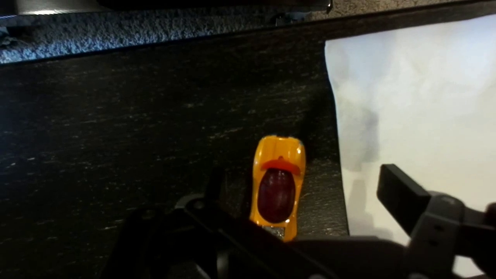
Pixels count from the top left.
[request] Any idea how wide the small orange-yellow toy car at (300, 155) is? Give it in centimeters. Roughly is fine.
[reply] 3 cm or so.
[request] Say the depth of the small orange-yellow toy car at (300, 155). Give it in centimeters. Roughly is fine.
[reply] That's 17 cm.
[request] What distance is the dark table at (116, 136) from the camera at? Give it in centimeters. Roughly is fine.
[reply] I'd estimate 18 cm.
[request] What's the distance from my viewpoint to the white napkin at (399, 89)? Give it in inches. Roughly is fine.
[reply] Close to 7 in.
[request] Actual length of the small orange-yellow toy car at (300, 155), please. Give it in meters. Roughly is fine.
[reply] Roughly 0.05 m.
